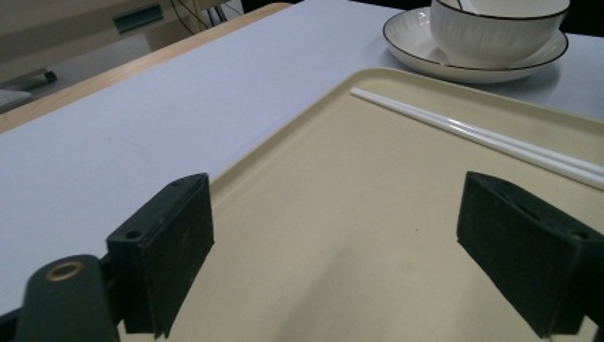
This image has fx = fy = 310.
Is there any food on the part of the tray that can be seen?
No, there isn't.
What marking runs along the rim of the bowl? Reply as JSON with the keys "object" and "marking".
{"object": "bowl", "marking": "thin dark line"}
depth from camera for the chopsticks at pixel <486, 136>
Round it.
25 centimeters.
From the camera's viewpoint, is the point at <448, 181> closer in than the point at <420, 70>? (yes/no)
Yes.
Camera-to-point at <248, 154> range? Round it.
23 centimeters.
Who is nearer to the camera, the point at <163, 324> or the point at <432, 221>?
The point at <163, 324>.
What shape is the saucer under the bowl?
Round
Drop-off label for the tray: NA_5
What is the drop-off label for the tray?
NA_5
